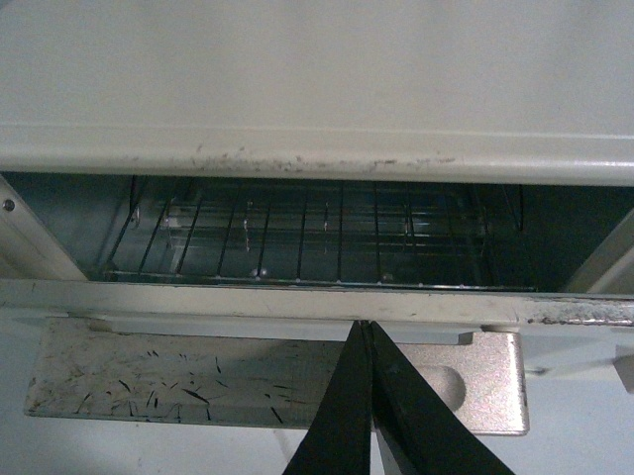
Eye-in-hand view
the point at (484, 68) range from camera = 0.144 m
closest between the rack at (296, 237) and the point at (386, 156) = the point at (386, 156)
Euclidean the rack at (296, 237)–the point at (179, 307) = 0.212 m
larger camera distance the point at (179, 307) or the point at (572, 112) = the point at (572, 112)
